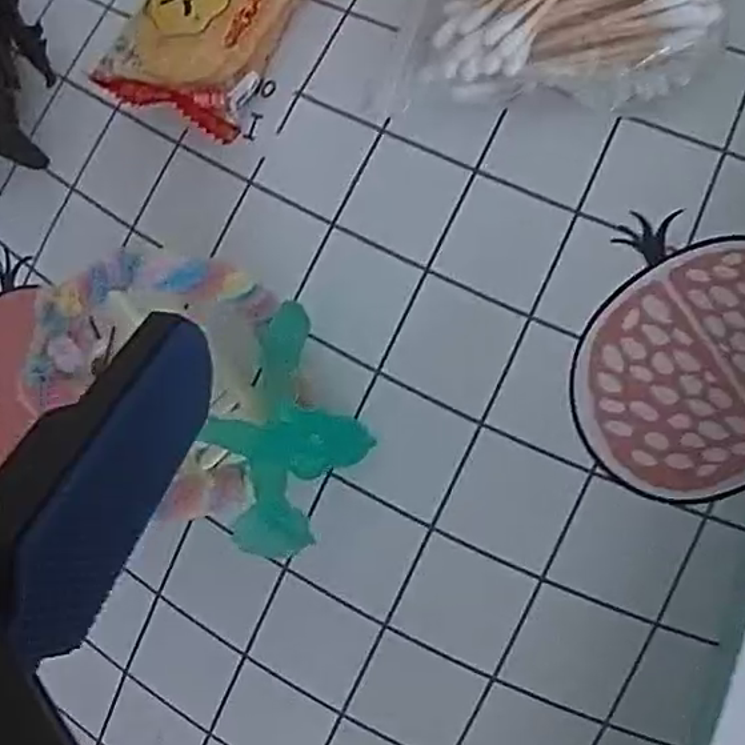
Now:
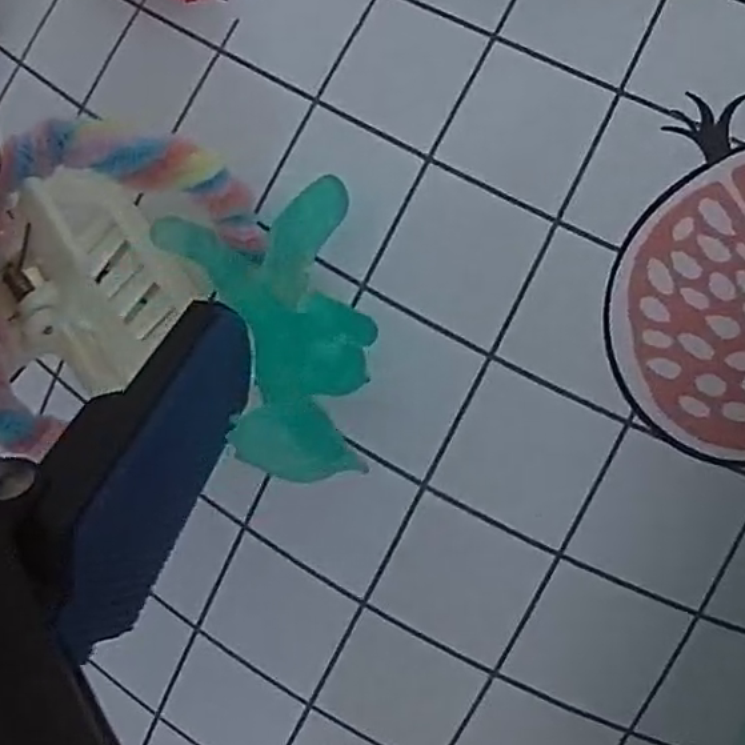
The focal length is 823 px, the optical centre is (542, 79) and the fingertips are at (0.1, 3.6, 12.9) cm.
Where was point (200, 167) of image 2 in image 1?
[239, 282]
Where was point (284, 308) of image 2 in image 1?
[313, 391]
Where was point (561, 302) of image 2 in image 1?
[535, 380]
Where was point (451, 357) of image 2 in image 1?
[450, 426]
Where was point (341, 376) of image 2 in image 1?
[363, 442]
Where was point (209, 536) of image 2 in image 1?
[255, 577]
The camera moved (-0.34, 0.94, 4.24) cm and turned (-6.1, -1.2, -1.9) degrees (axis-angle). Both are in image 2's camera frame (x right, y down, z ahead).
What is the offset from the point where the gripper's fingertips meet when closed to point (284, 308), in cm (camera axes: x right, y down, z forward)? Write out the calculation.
Match in image 1: (313, 391)
Lens distortion: too large to triangulate
Estimated depth: about 14.0 cm
Right of the camera: about -4.7 cm
Down from the camera: about 4.2 cm
From the fingertips = (right, down, depth) - fingertips = (-4.7, 4.2, 14.0) - (0.1, 3.6, 12.9) = (-4.8, 0.6, 1.1) cm
Would closing now pinch that exact spot? maybe
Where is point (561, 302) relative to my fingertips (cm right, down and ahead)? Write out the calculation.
Match in image 1: (535, 380)
Lens distortion: too large to triangulate
Estimated depth: about 15.1 cm
Right of the camera = (x - centre x) * depth / focal length = (561 - 542) * 15.1 / 823 = 0.3 cm
Down from the camera = (y - centre y) * depth / focal length = (302 - 79) * 15.1 / 823 = 4.1 cm
From the fingertips = (right, down, depth) - fingertips = (0.3, 4.1, 15.1) - (0.1, 3.6, 12.9) = (0.2, 0.5, 2.2) cm
Would closing now pinch that exact spot? no
